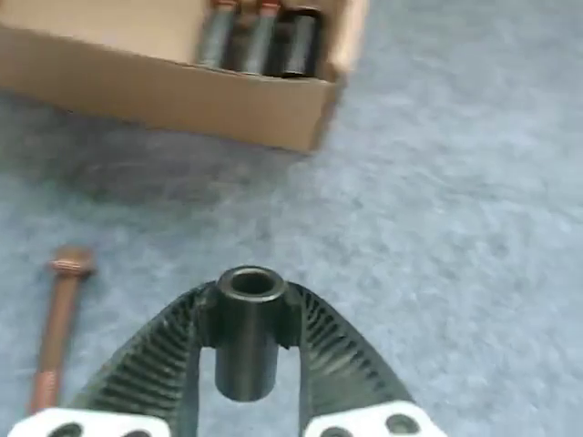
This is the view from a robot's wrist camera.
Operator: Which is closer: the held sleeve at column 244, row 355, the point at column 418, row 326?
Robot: When the held sleeve at column 244, row 355 and the point at column 418, row 326 are compared by distance to the camera, the closer is the held sleeve at column 244, row 355.
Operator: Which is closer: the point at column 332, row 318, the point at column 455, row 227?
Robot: When the point at column 332, row 318 and the point at column 455, row 227 are compared by distance to the camera, the closer is the point at column 332, row 318.
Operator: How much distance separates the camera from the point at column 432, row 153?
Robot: The estimated depth of the point at column 432, row 153 from the camera is 205 millimeters.
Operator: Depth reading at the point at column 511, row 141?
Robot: The distance between the lens and the point at column 511, row 141 is 210 millimeters.
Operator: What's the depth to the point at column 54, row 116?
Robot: The point at column 54, row 116 sits 204 millimeters from the camera.
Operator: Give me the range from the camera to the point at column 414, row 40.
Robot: From the viewpoint of this photo, the point at column 414, row 40 is 223 millimeters away.
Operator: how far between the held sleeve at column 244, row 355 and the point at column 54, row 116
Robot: In the real scene, the held sleeve at column 244, row 355 and the point at column 54, row 116 are separated by 166 millimeters, point to point.
